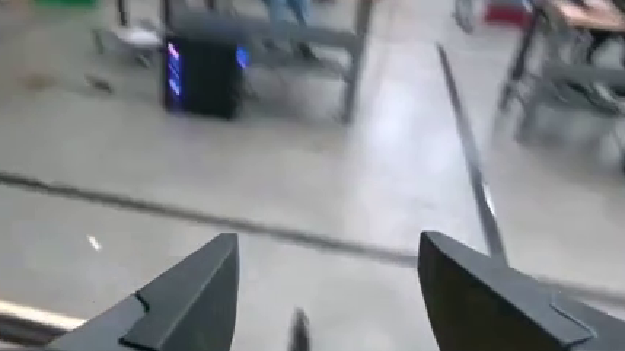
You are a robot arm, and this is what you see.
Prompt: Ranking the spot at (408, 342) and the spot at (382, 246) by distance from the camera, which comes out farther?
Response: spot at (382, 246)

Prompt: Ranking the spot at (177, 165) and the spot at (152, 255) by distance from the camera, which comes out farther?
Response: spot at (177, 165)

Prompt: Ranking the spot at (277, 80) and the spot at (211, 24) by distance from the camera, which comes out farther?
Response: spot at (277, 80)

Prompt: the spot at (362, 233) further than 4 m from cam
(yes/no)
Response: No.

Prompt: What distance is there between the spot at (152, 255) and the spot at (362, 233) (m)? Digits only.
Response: 0.86

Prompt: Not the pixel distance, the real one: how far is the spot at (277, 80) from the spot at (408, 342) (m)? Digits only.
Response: 2.27

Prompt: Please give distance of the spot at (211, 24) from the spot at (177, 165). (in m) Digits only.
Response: 0.84

